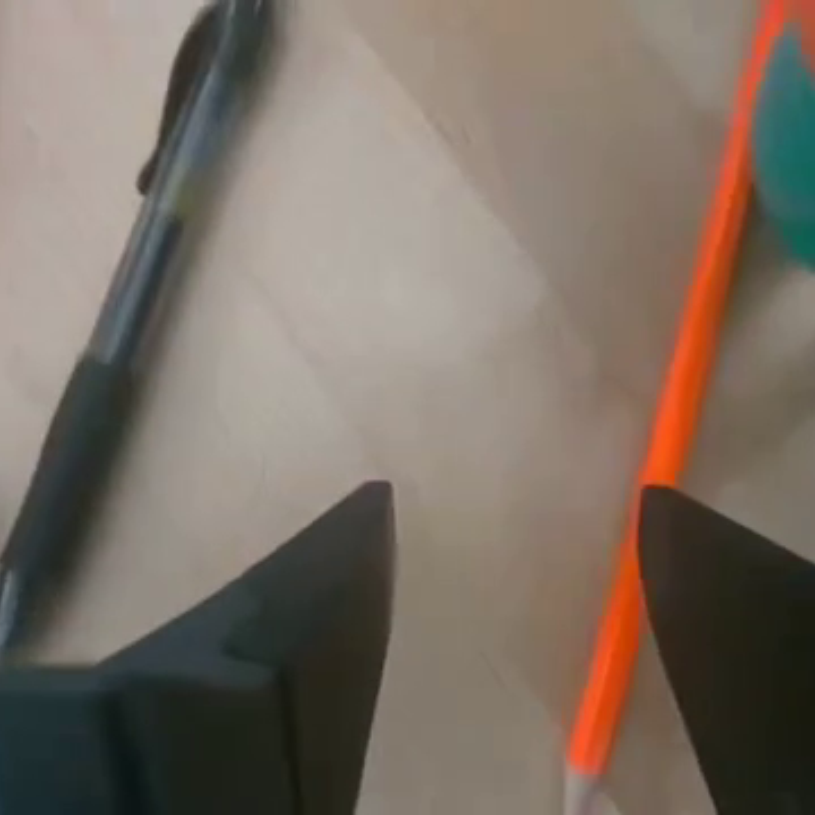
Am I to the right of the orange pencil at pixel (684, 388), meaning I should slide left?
no
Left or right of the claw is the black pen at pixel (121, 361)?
left
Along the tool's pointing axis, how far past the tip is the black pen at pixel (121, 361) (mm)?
31
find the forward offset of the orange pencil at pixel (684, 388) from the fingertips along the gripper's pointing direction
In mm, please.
34
